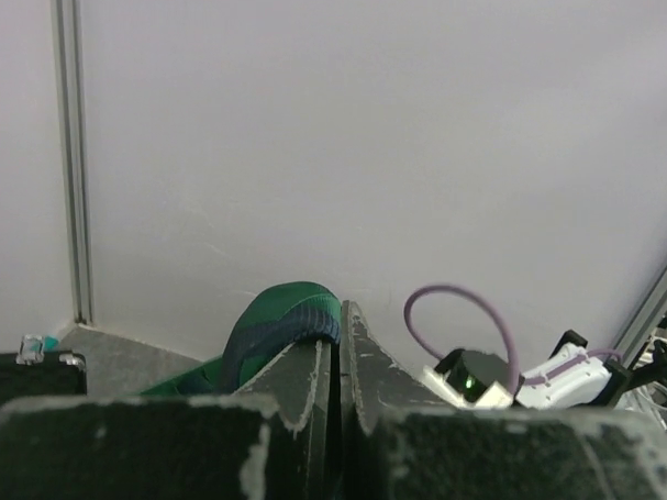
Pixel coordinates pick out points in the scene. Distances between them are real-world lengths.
**Measure pixel x=538, y=281 to pixel x=23, y=93, straight line.**
approx. 0.863 meters

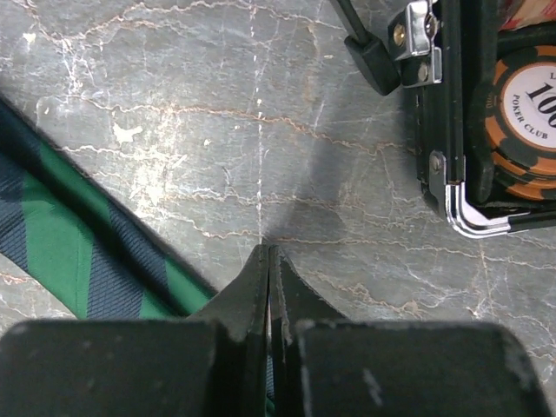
**Measure pixel x=301, y=129 to pixel x=270, y=244, straight line.**
approx. 0.047 meters

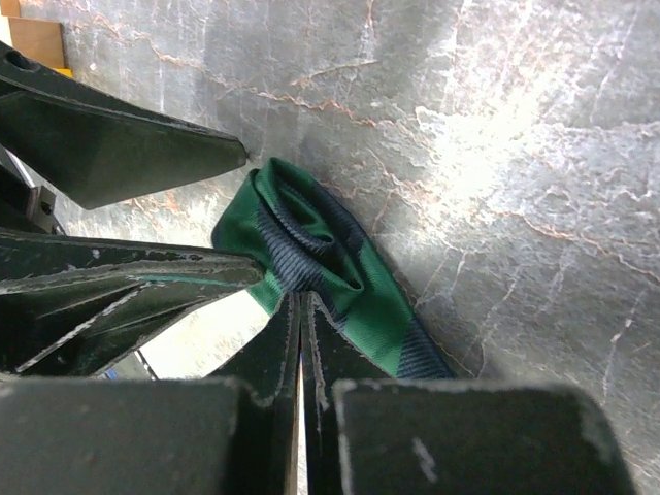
**Measure pixel x=328, y=322 to pixel x=144, y=321, straight line.**
approx. 0.074 meters

